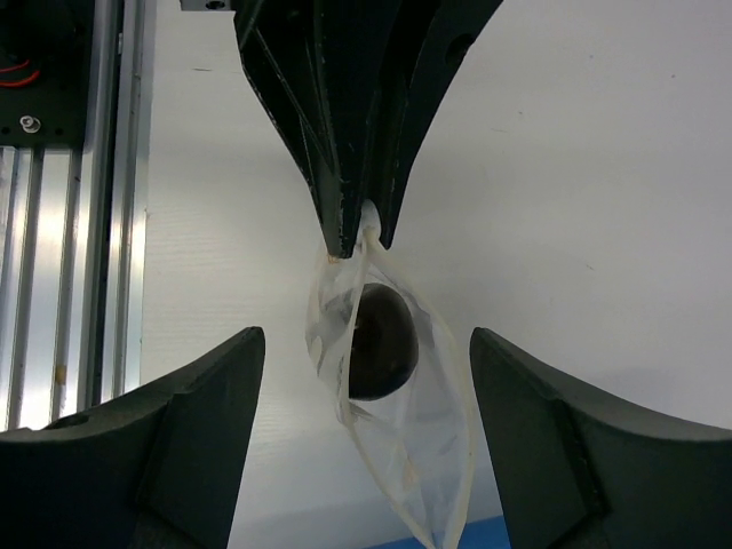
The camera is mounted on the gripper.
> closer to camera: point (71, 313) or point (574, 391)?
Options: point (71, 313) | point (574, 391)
point (574, 391)
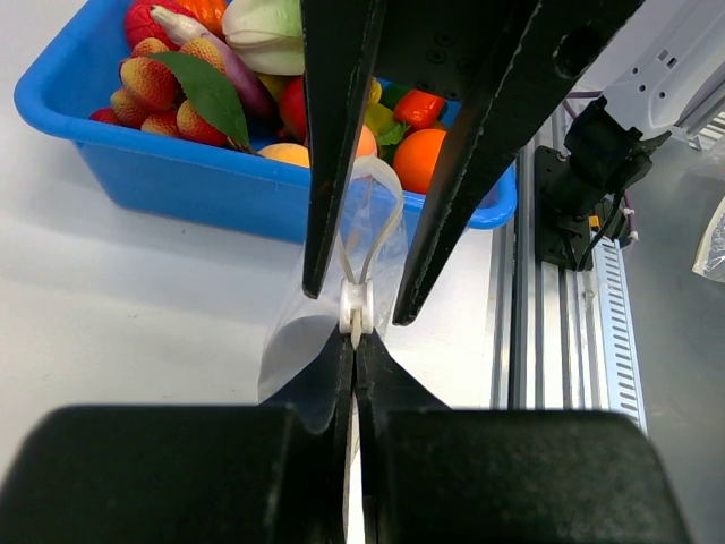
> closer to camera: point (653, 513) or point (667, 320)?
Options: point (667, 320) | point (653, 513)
point (653, 513)
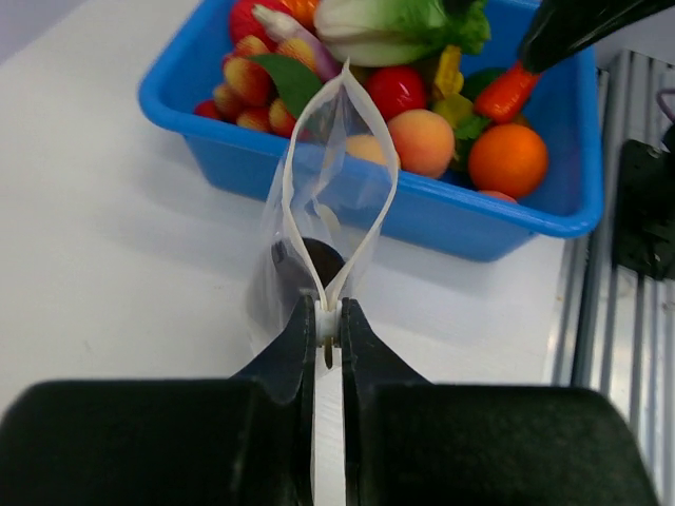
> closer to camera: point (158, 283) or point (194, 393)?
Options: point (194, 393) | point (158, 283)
point (194, 393)
